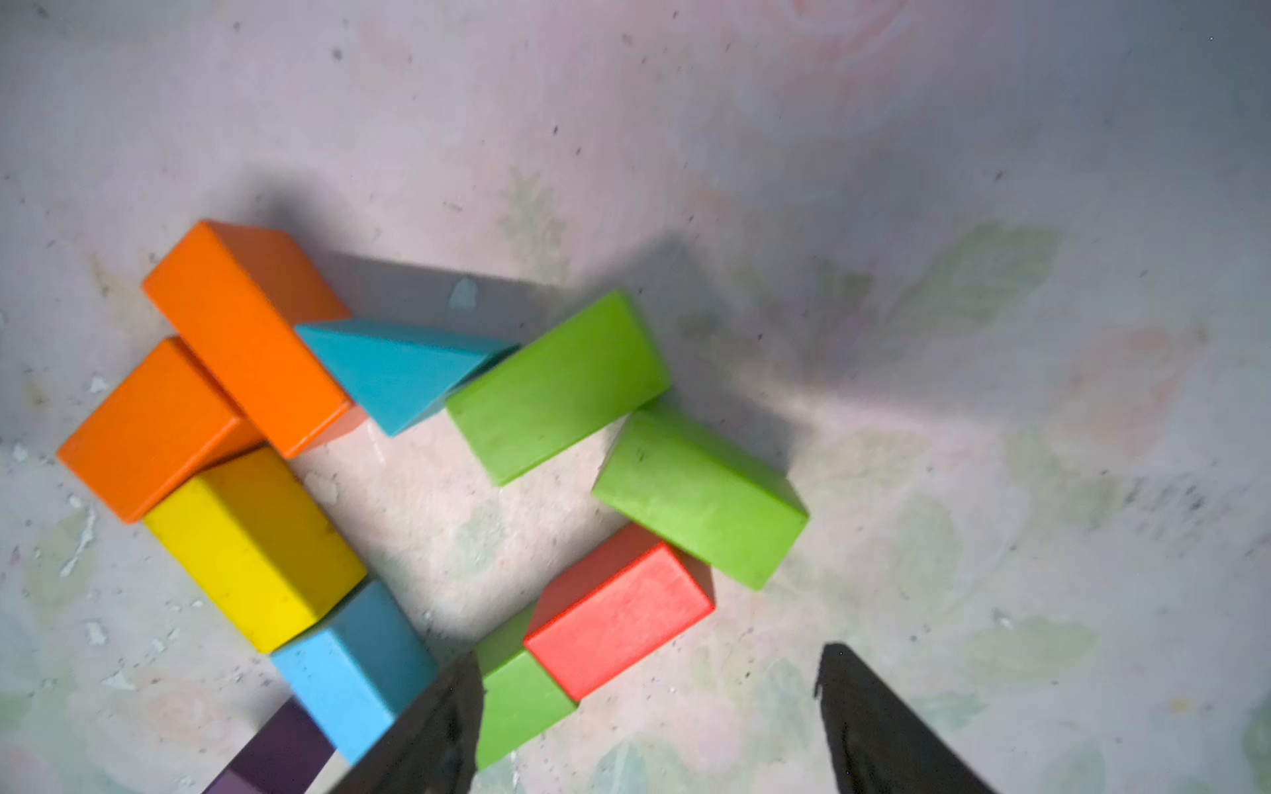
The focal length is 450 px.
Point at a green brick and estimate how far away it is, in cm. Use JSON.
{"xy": [557, 386], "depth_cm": 12.7}
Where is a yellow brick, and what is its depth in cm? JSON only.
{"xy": [254, 549], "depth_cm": 14.8}
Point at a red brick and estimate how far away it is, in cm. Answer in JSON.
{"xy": [619, 611], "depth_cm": 14.6}
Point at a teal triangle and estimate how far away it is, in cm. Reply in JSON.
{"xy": [400, 372], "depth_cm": 12.9}
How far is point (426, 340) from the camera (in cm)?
13.3
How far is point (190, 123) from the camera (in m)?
0.144
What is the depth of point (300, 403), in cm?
13.3
